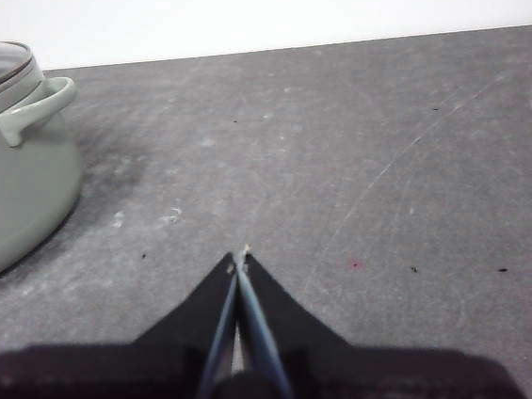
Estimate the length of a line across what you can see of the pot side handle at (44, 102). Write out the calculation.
True size ~ 6.2 cm
Edge pixels: (2, 134), (72, 83)
Size in the image = sqrt((72 - 2)**2 + (134 - 83)**2) = 87 px
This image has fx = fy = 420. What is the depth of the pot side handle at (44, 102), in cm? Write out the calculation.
Distance from the camera = focal length * true size / size in the image = 420 * 6.2 / 87 = 29.9 cm
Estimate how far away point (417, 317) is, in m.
0.248
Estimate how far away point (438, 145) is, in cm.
40.0
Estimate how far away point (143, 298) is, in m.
0.292
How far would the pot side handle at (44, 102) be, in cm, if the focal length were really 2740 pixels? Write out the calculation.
Distance from the camera = focal length * true size / size in the image = 2740 * 6.2 / 87 = 195.3 cm
